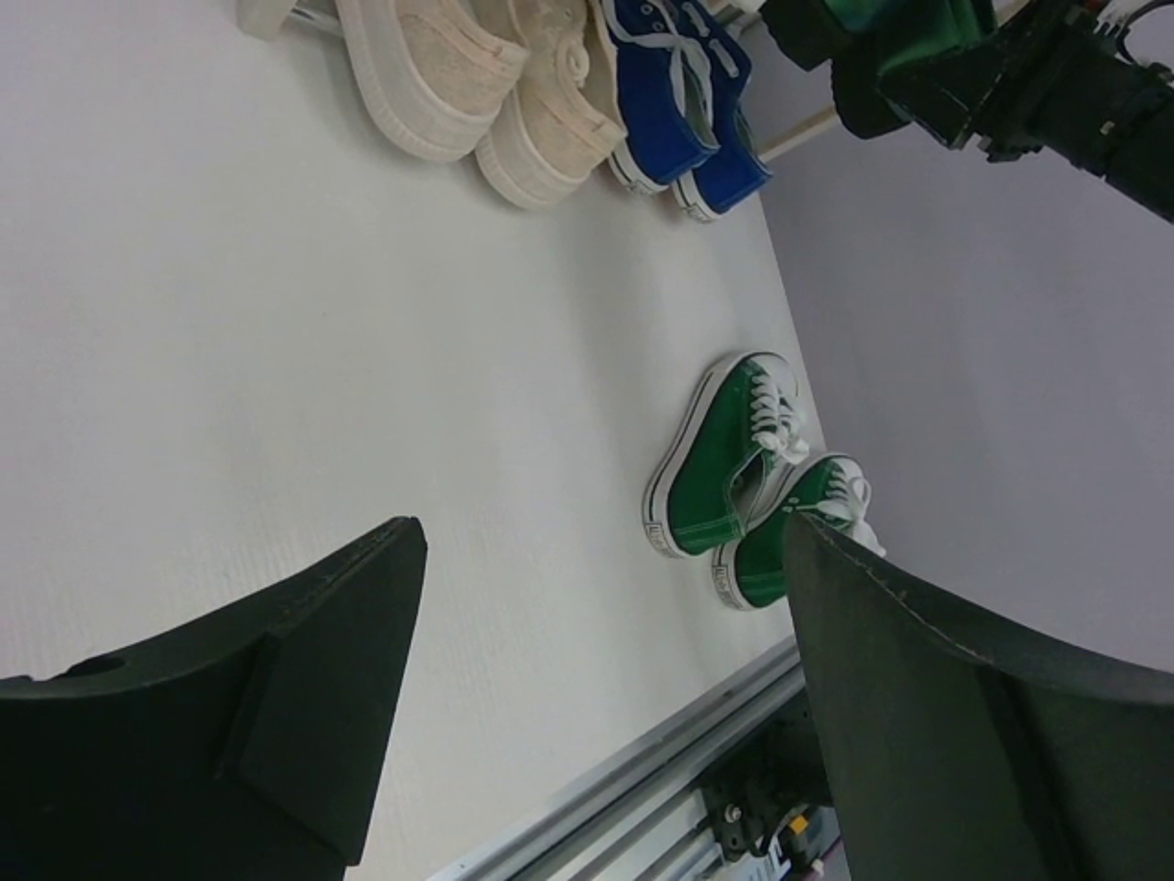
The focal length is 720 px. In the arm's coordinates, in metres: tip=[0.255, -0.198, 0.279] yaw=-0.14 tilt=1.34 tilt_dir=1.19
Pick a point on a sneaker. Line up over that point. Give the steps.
Sneaker: pixel (716, 476)
Where the gripper would land: (197, 633)
Offset right in the image: about 0.339 m
Offset up in the image: about 0.144 m
Image right, in the arm's axes = (cos(yaw), sin(yaw)) = (cos(-0.14), sin(-0.14)) = (0.990, -0.140)
Image up, in the arm's axes = (-sin(yaw), cos(yaw)) = (0.140, 0.990)
Move = offset right * image right + offset up * image up = 0.339 * (0.990, -0.140) + 0.144 * (0.140, 0.990) = (0.356, 0.095) m
Goal = tip + move = (0.255, -0.198) + (0.356, 0.095) = (0.611, -0.103) m
Length of the move = sqrt(0.356^2 + 0.095^2) = 0.368 m
Lined up already (within 0.02 m)? 0.368 >= 0.02, so no
